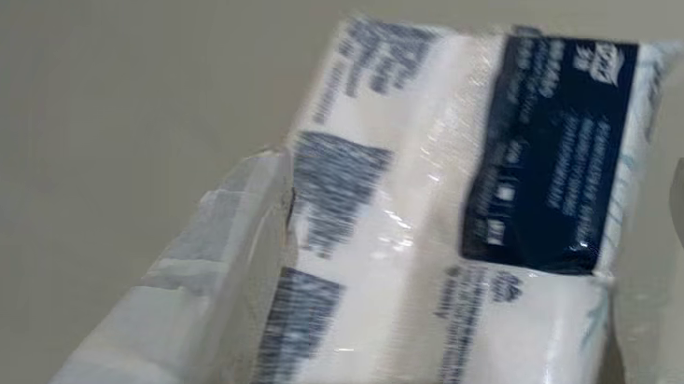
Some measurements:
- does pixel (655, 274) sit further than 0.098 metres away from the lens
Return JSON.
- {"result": true}
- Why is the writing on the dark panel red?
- It isn't red; it's white or pale.
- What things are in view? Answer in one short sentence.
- A shiny plastic-wrapped packet with printing on it and a white, wrapped-looking gripper finger are in view against a plain greyish-beige surface.
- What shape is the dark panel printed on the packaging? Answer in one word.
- Rectangular
